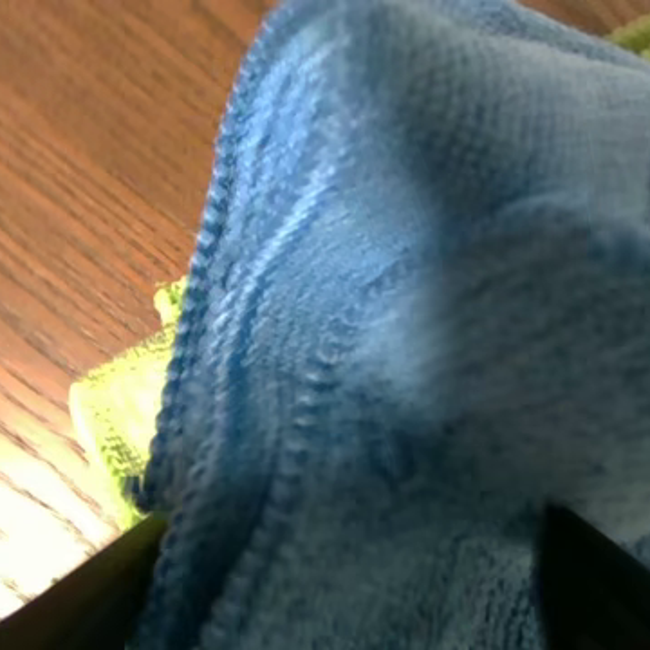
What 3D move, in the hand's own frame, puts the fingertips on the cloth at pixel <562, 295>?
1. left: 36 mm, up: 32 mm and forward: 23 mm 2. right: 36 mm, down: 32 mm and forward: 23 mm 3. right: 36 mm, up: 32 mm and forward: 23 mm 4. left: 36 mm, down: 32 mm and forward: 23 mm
3

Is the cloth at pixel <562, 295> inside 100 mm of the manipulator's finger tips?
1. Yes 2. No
1

